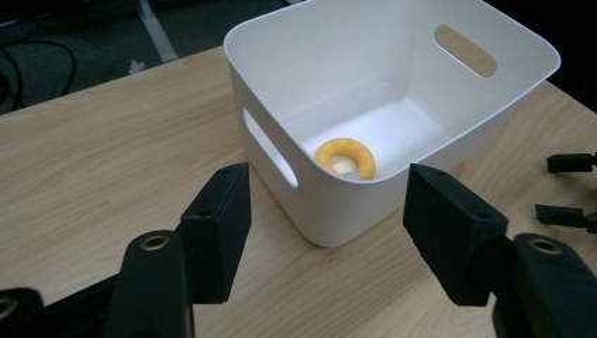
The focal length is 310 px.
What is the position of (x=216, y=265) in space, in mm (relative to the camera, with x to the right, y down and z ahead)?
(-20, 23, 74)

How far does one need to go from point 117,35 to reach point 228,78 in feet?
4.344

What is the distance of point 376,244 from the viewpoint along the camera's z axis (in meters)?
0.316

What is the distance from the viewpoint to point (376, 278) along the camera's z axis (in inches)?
11.75

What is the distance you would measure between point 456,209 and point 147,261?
2.83 inches

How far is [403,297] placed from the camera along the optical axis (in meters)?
0.290

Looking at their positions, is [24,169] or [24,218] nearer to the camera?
[24,218]

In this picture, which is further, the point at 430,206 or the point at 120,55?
the point at 120,55

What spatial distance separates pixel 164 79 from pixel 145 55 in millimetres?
1127

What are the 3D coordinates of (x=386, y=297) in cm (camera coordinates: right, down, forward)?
(8.3, 12.2, 28.9)

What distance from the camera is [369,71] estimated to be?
0.411 meters

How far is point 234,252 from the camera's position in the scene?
0.274ft

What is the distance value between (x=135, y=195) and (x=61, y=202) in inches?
2.88

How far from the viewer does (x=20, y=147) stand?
343 millimetres

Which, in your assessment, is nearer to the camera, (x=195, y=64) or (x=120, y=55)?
(x=195, y=64)

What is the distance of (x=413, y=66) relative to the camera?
1.314 feet

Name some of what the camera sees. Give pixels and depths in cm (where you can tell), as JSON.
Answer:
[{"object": "yellow ring", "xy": [345, 158]}, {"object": "white bin", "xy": [338, 204], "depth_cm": 21.0}]

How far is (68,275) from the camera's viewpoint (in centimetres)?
27.7
